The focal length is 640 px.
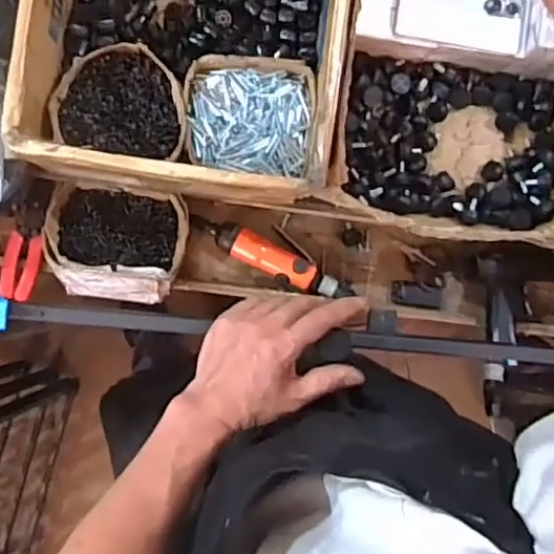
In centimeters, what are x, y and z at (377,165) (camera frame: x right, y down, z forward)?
(13.4, -15.0, 85.7)

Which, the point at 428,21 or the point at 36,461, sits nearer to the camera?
the point at 428,21

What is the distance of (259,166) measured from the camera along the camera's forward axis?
770 millimetres

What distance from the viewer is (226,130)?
77.5 centimetres

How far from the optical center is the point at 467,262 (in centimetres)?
92.7

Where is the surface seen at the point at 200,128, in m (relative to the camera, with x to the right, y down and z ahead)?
(-0.093, -0.182, 0.770)

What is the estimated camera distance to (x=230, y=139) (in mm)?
773

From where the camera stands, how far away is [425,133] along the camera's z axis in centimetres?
85.6

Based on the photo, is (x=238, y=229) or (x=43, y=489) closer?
(x=238, y=229)

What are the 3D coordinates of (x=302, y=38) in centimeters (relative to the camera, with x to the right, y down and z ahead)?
(3.3, -30.9, 81.2)

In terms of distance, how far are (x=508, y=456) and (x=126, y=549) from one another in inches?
11.48

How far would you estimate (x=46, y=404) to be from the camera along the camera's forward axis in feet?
4.845

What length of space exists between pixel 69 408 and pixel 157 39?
97.4 cm

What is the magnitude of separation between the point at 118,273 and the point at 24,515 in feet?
3.120

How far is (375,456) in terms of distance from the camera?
0.445 metres

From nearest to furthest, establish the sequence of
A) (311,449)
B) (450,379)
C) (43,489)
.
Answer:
(311,449) < (450,379) < (43,489)

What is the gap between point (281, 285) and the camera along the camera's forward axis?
2.887ft

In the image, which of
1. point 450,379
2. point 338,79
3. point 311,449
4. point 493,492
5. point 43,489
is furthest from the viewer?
point 43,489

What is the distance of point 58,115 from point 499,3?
0.562 m

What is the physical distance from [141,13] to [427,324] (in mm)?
578

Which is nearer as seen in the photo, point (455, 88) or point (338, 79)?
point (338, 79)

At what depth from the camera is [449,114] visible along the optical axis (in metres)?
0.876

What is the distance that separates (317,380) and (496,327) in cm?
39.6
